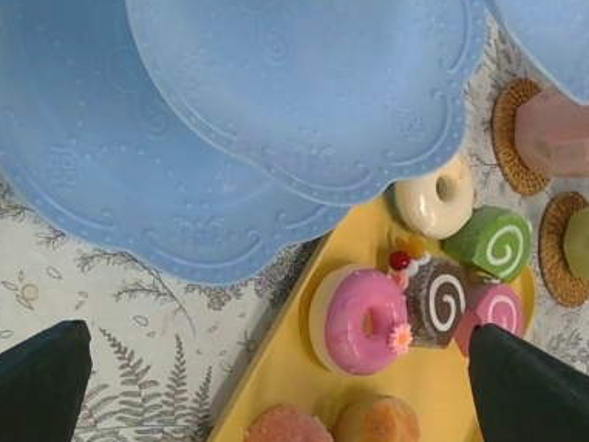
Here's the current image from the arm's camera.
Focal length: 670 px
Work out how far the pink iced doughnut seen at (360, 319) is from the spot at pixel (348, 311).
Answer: ~0.011 m.
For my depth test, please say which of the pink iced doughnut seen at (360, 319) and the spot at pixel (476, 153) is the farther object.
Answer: The spot at pixel (476, 153).
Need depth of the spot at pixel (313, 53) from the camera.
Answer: ~0.283 m.
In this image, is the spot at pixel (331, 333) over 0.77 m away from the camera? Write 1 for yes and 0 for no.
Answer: 0
